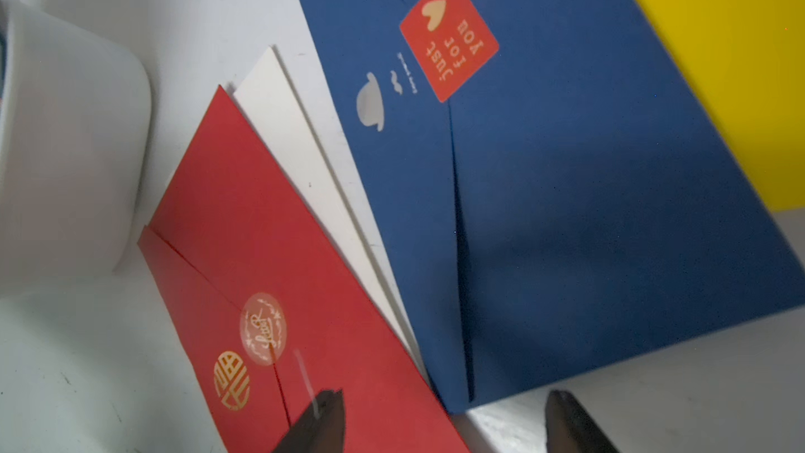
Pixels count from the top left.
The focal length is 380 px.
Q1. Pushing the yellow envelope at pixel (755, 40) leftward: does that bring it nearer the image centre?
(1) no
(2) yes
A1. 2

Q2. If the yellow envelope at pixel (755, 40) rolls and bumps the navy envelope at pixel (562, 185), does the navy envelope at pixel (562, 185) get pushed right or left as the camera sees it?
(1) right
(2) left
A2. 2

Q3. For someone facing the camera, would it be right to tell them the white envelope at pixel (297, 137) is on their left compared to the navy envelope at pixel (562, 185)?
(1) yes
(2) no
A3. 2

Q4. To tow the red envelope at pixel (273, 223) toward the nearer side edge of the picture, do you pull it left?
(1) no
(2) yes
A4. 2

